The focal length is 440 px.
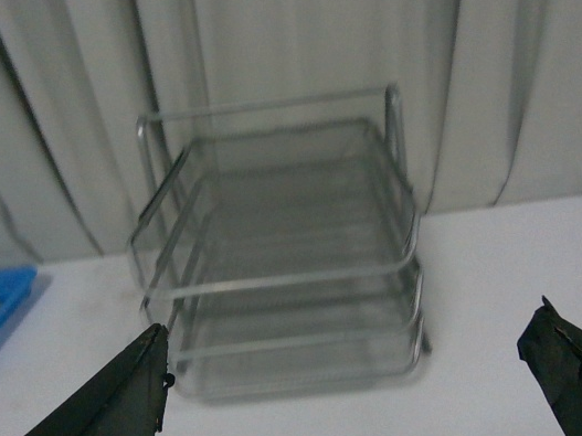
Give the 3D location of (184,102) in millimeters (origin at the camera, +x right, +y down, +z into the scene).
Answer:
(-144, -157, 598)

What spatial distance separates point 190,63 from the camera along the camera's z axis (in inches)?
22.90

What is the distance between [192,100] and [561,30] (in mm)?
493

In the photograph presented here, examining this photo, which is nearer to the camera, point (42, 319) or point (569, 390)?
point (569, 390)

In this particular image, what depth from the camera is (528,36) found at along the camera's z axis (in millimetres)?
586

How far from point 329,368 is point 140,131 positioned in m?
0.34

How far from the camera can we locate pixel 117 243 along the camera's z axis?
0.73m

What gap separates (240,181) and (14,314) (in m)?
0.39

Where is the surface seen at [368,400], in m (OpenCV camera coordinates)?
(0.079, 0.185, 0.442)

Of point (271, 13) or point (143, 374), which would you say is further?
point (271, 13)

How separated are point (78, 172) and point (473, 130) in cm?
58.3

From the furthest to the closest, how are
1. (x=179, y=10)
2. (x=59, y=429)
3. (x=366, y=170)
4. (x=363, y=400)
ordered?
1. (x=366, y=170)
2. (x=179, y=10)
3. (x=363, y=400)
4. (x=59, y=429)

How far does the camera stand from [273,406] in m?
0.45

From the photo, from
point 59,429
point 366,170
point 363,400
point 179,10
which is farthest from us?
point 366,170

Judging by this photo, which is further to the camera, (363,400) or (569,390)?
(363,400)

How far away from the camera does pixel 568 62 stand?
58.9 cm

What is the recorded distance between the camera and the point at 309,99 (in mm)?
612

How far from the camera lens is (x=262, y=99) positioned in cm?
61.0

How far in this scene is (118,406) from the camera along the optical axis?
76 millimetres

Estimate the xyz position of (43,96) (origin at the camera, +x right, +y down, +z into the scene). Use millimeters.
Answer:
(-328, -161, 584)

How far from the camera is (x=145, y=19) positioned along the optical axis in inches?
21.33

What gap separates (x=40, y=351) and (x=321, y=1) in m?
0.58

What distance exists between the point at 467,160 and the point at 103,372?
0.67 m
